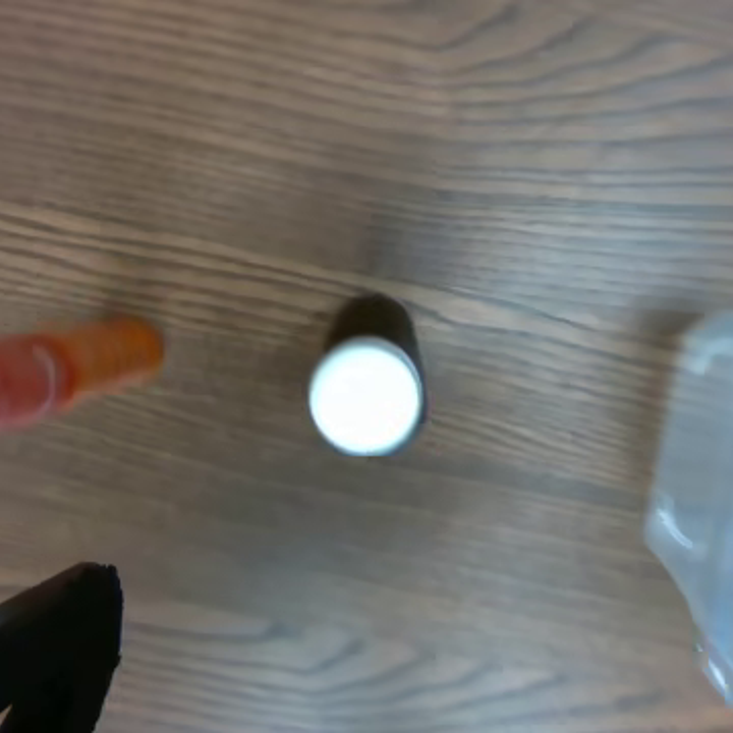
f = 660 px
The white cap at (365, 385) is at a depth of 17.4 cm.
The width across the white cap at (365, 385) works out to 3.0 cm.
